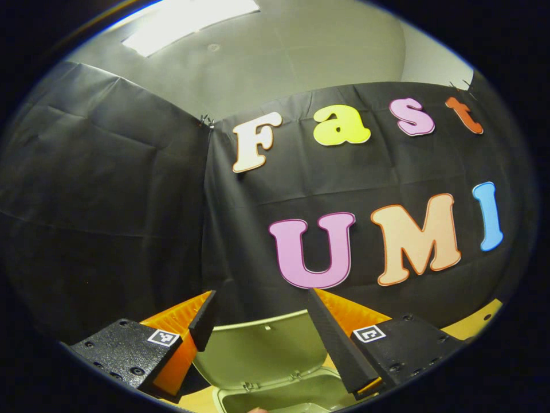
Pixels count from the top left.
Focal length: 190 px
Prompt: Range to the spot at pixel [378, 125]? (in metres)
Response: Close to 0.57 m.

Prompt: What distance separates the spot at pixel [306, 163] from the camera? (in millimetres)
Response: Around 655 mm.

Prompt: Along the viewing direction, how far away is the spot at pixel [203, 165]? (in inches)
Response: Depth: 32 in.

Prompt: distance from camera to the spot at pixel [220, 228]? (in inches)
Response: 29 in or so.

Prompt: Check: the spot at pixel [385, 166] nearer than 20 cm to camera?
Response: no

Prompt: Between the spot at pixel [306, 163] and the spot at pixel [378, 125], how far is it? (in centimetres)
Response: Roughly 36 cm.

